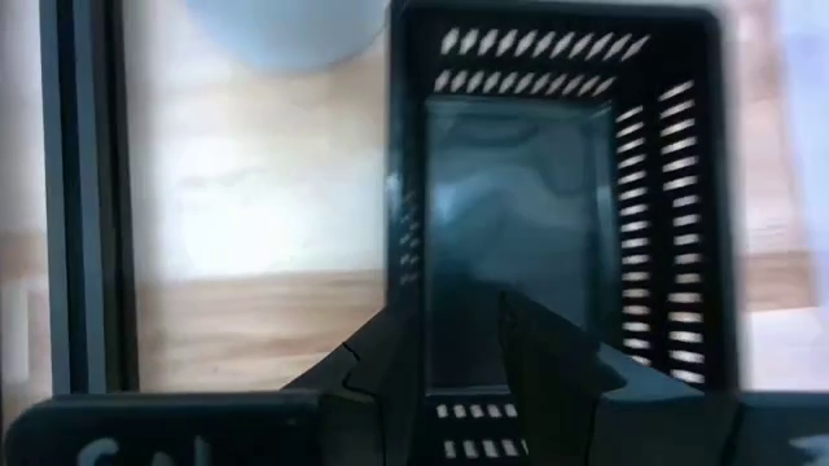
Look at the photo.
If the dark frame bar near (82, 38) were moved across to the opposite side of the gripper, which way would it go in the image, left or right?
right
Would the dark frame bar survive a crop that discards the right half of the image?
yes
